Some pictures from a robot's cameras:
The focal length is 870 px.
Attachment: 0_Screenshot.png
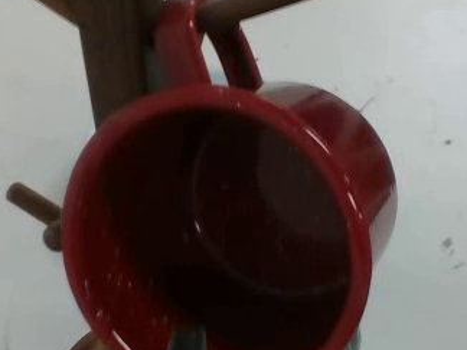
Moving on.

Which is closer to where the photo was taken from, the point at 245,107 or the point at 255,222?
The point at 245,107.
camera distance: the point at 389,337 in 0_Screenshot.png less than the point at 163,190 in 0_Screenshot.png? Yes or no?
No.
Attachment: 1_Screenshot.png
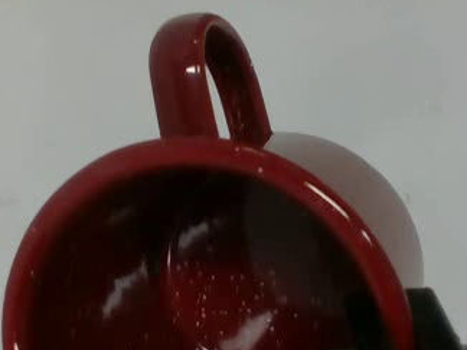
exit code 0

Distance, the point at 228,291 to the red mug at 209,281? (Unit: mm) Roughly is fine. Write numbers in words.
Six millimetres.
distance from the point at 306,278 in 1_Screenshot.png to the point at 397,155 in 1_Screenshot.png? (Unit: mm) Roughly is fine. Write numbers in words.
One hundred fourteen millimetres.
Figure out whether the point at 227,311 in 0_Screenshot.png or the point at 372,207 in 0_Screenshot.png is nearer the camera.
The point at 372,207 in 0_Screenshot.png.
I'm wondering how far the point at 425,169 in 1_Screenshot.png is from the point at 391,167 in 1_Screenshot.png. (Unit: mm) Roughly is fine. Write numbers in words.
Thirteen millimetres.
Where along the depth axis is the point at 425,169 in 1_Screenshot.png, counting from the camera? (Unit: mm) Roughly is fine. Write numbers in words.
Three hundred thirty-one millimetres.
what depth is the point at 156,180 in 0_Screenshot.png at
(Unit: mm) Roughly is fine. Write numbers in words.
Three hundred eleven millimetres.
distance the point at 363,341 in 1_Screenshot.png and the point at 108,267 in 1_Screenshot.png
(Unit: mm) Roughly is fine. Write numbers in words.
Eighty-five millimetres.
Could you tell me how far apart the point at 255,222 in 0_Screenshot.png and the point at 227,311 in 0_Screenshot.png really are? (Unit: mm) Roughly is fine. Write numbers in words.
Forty-one millimetres.
